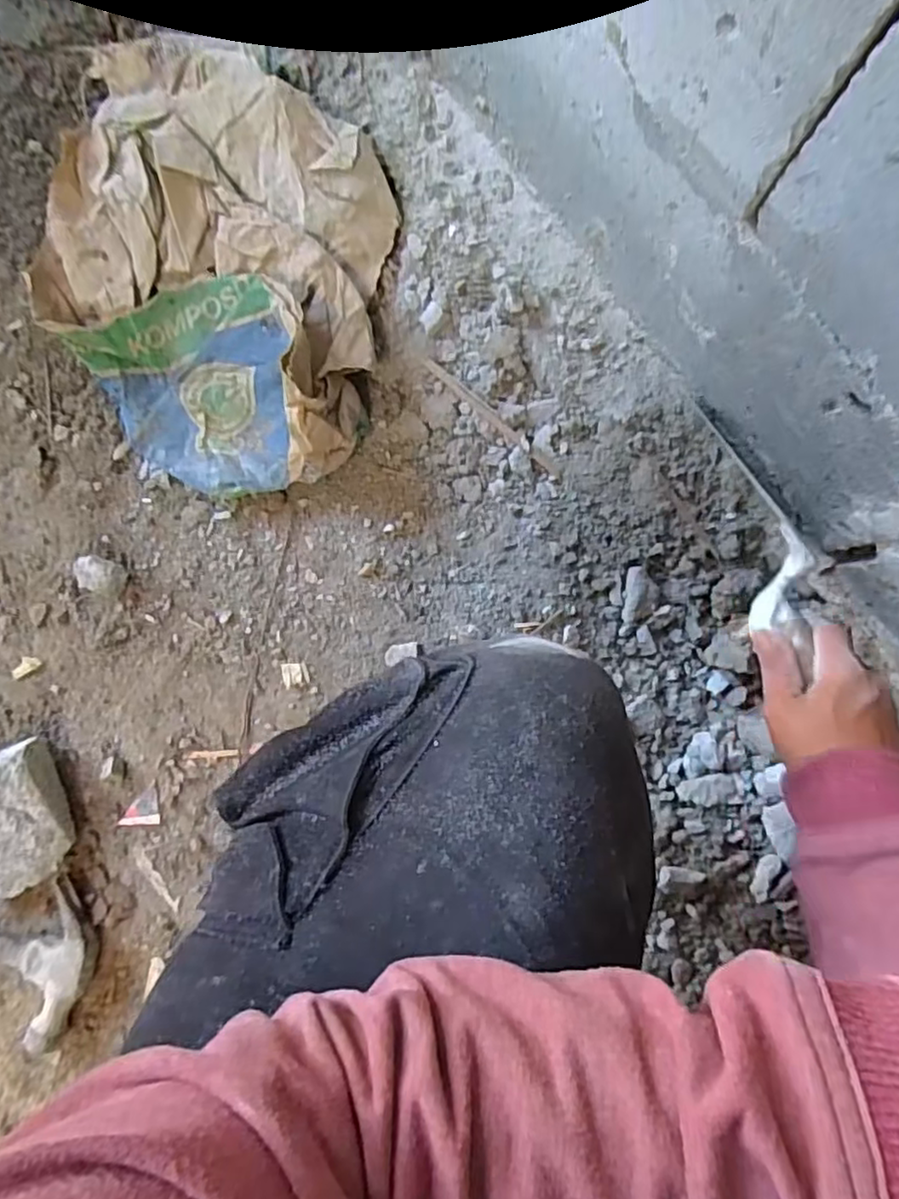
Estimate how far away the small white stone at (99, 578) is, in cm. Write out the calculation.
Opposite edges: (72, 575), (127, 575)
Real span ≈ 4.7 cm
Span in the image = 127 - 72 = 55 px
Focal length ≈ 640 px
Distance = focal length * real span / span in the image = 640 * 4.7 / 55 = 54.7 cm
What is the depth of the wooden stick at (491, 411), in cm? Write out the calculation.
Opposite edges: (422, 361), (560, 473)
Real span ≈ 14.6 cm
Span in the image = sqrt((560 - 422)^2 + (473 - 361)^2) = 178 px
Distance = focal length * real span / span in the image = 640 * 14.6 / 178 = 52.5 cm
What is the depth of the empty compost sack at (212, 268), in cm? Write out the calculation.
Opposite edges: (212, 48), (212, 496)
Real span ≈ 34.8 cm
Span in the image = 496 - 48 = 448 px
Distance = focal length * real span / span in the image = 640 * 34.8 / 448 = 49.7 cm
